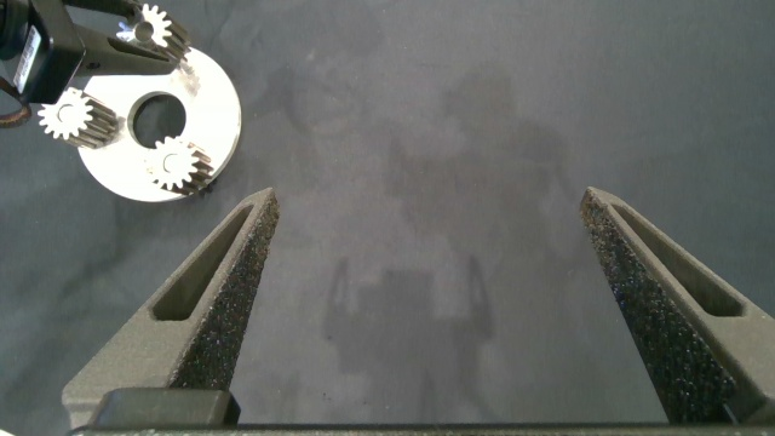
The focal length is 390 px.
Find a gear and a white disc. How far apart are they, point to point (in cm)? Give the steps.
Gear: pixel (79, 120), depth ≈ 30.5 cm
White disc: pixel (197, 82), depth ≈ 33.3 cm
Gap across the image ≈ 8.8 cm
Depth gap = 33.3 - 30.5 = 2.8 cm
Straight-line distance = √(gap across the image² + depth gap²) = √(8.8² + 2.8²) = 9.2 cm
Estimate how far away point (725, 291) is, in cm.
8.2
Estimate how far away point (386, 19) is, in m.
0.35
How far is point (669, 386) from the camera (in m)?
0.08
